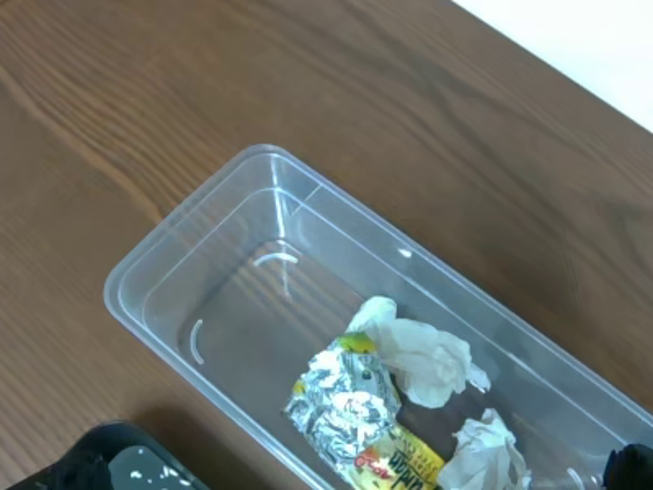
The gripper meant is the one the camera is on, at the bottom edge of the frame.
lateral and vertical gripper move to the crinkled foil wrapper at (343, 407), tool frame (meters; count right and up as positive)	-0.007, -0.130
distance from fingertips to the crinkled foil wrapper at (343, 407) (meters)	0.223
